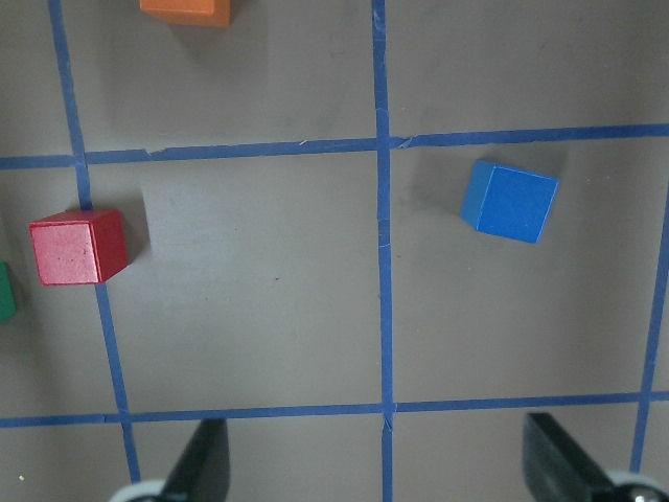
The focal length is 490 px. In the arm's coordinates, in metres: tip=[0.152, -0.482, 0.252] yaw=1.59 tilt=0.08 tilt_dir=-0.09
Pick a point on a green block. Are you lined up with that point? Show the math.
Green block: pixel (7, 307)
Going straight down, the gripper lands at: (353, 260)
Error right in the picture: about -0.299 m
Error up in the picture: about -0.033 m
Picture right, in the arm's axes = (cos(yaw), sin(yaw)) = (cos(1.59), sin(1.59)) = (-0.019, 1.000)
Picture up, in the arm's axes = (-sin(yaw), cos(yaw)) = (-1.000, -0.019)
Move = error right * picture right + error up * picture up = -0.299 * (-0.019, 1.000) + (-0.033) * (-1.000, -0.019) = (0.039, -0.298) m
Goal = tip + move = (0.152, -0.482) + (0.039, -0.298) = (0.191, -0.780) m
Length of the move = sqrt(0.039^2 + (-0.298)^2) = 0.301 m
Lined up (within 0.02 m)? 0.301 >= 0.02, so no
